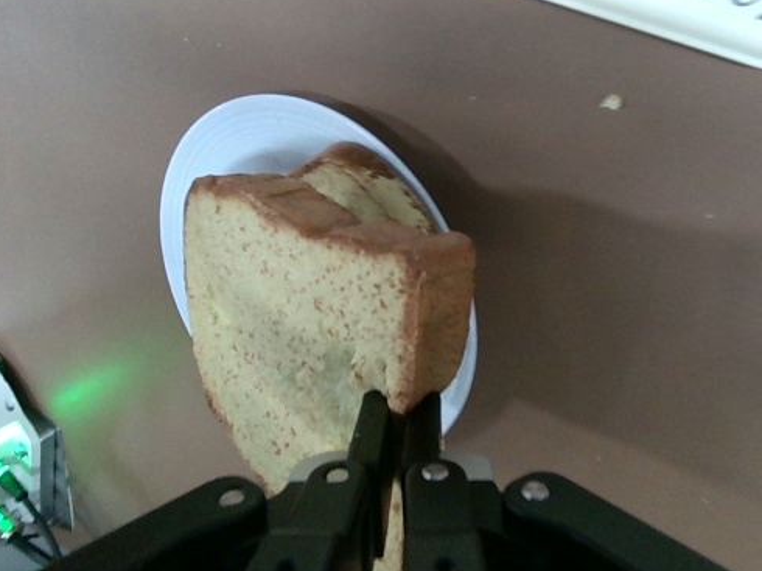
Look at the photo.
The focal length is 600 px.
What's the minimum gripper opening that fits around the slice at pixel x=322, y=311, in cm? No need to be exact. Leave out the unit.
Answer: 11
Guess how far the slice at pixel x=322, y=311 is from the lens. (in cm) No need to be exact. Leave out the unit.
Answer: 17
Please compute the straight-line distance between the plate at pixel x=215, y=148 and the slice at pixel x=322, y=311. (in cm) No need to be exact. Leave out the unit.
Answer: 20
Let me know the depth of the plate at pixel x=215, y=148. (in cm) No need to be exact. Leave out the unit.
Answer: 33
